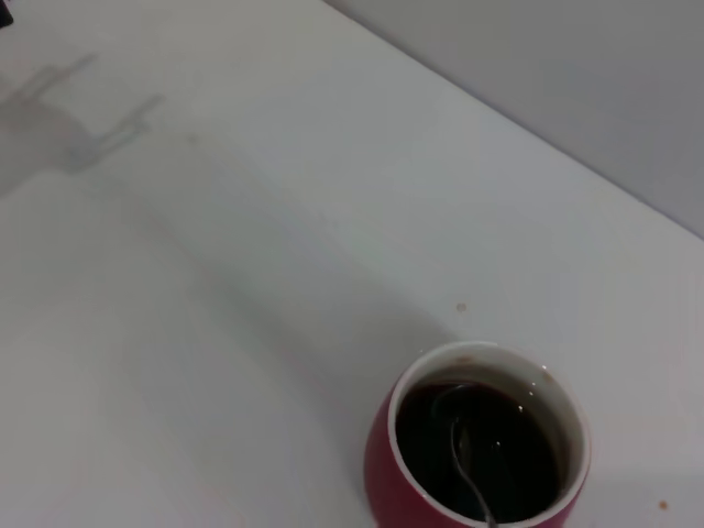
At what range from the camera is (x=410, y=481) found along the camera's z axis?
0.825ft

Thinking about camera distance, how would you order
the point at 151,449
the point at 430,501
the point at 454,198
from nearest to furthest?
the point at 430,501 < the point at 151,449 < the point at 454,198

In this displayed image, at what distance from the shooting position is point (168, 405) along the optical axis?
0.35 meters

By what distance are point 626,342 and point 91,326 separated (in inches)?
11.84

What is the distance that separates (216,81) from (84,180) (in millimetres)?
121

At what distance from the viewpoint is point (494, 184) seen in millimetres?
444

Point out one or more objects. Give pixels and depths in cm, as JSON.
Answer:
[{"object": "blue spoon", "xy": [477, 493], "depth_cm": 29.5}]

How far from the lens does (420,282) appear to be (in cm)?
39.8

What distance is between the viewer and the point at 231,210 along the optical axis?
0.42 meters

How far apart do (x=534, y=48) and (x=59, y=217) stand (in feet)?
1.00

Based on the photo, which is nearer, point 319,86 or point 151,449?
point 151,449

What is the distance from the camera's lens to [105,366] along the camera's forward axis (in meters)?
0.36

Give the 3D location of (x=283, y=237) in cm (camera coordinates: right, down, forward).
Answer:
(-4.7, -1.8, 41.1)

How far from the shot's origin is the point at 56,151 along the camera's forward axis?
1.445 ft

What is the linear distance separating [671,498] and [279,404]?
0.666 ft

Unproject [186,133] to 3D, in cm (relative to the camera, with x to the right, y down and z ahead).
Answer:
(-11.8, -9.0, 45.5)

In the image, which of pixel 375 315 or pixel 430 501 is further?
pixel 375 315

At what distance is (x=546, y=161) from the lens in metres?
0.46
